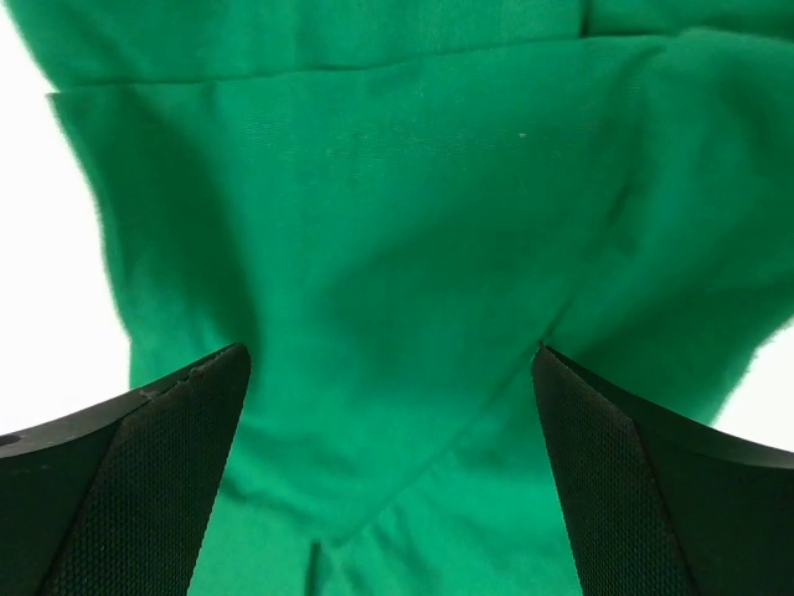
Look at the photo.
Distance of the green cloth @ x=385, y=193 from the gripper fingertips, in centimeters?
5
